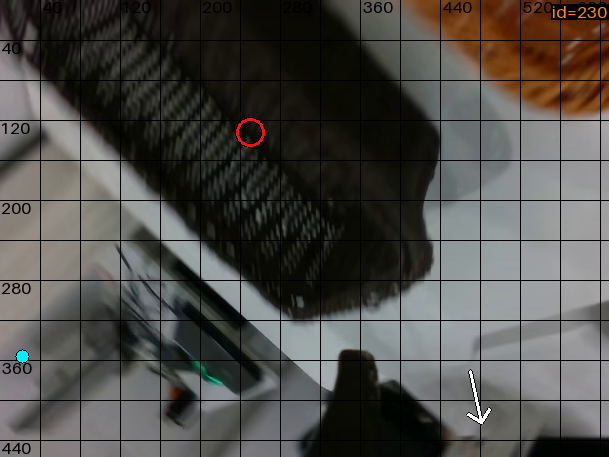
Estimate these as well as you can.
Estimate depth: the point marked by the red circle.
About 43.6cm.

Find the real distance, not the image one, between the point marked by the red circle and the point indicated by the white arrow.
About 38.7cm.

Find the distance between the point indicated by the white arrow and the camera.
About 60.0cm.

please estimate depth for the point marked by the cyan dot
About 175.7cm.

